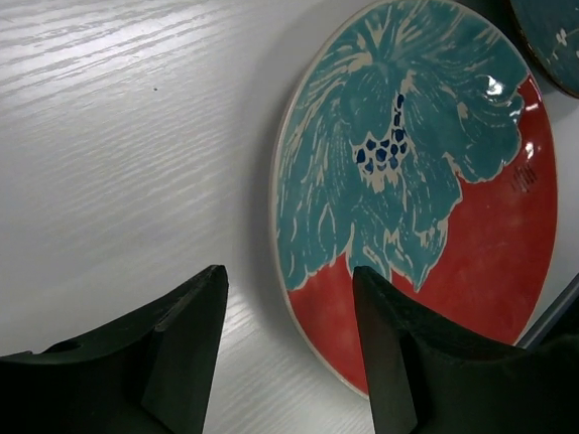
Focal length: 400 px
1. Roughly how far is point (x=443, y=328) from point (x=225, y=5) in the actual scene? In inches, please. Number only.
6.2
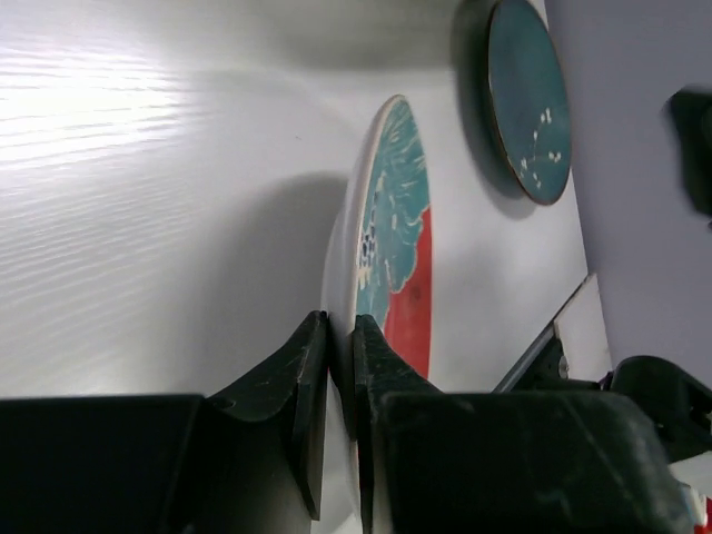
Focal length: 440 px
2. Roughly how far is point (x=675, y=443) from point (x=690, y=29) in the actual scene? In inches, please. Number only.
18.4
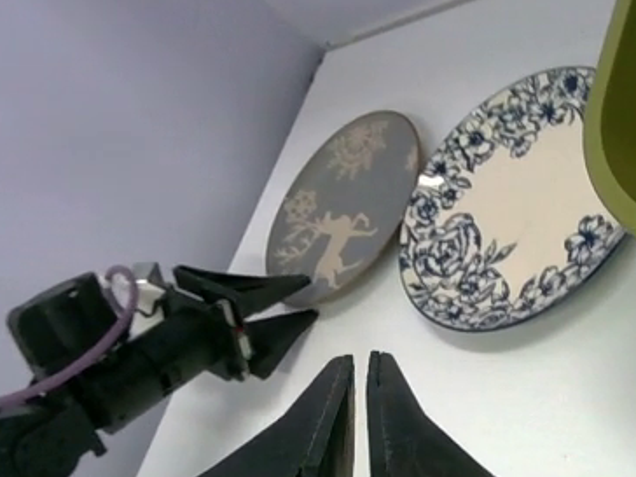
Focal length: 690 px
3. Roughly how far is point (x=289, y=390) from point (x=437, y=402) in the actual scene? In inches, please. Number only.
7.2
